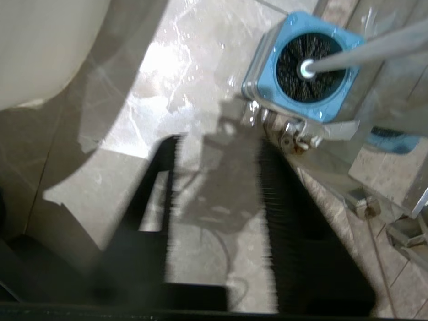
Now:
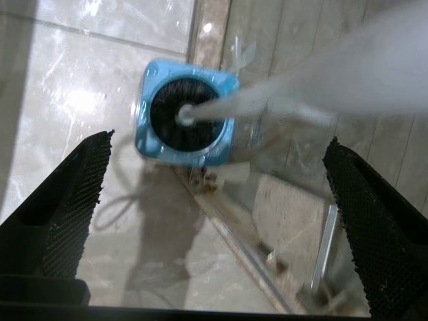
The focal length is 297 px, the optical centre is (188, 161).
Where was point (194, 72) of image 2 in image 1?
[328, 29]
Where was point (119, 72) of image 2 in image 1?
[242, 26]
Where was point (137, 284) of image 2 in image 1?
[203, 222]
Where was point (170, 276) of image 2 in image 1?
[232, 224]
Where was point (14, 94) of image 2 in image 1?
[149, 27]
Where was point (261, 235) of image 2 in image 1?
[361, 180]
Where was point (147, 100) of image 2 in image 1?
[278, 47]
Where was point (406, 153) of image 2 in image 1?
out of view
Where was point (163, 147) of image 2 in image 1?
[279, 92]
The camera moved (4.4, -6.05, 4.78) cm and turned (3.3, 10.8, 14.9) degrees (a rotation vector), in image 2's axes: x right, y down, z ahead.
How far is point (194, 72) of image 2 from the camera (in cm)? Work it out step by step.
In image 1: (328, 29)
Lens distortion: small
Without the rotation = (328, 29) rotated by (-3.3, -10.8, -14.9) degrees = (230, 34)
Shift in y = 34 - 72 = -38 px
Pixels from centre = 34 - 161 = -127 px
Depth = (focal length * move down - pixels from centre * move ahead) / shift = (297 * (-6.05) - (-127) * 4.78) / (-38) = (-1796.85 - (-607.06)) / (-38) = -1189.79 / (-38) = 31.3 cm
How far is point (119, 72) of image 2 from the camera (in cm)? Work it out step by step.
In image 1: (242, 26)
Lens distortion: small
Without the rotation = (242, 26) rotated by (-3.3, -10.8, -14.9) degrees = (152, 45)
Shift in x = 152 - 119 = 33 px
Pixels from centre = 152 - 188 = -36 px
Depth = (focal length * move right - pixels from centre * move ahead) / shift = (297 * 4.4 - (-36) * 4.78) / 33 = (1306.8 - (-172.08)) / 33 = 1478.88 / 33 = 44.8 cm
